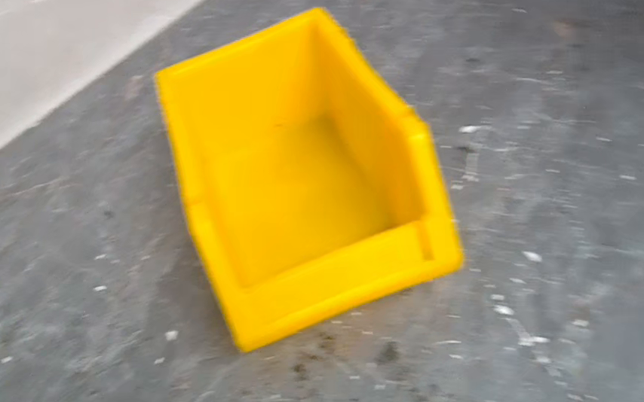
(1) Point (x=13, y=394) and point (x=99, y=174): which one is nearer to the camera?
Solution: point (x=13, y=394)
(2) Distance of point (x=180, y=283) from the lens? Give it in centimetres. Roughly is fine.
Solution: 33 cm
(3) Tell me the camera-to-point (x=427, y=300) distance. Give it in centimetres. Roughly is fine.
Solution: 30 cm
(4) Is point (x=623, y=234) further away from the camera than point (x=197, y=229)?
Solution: yes
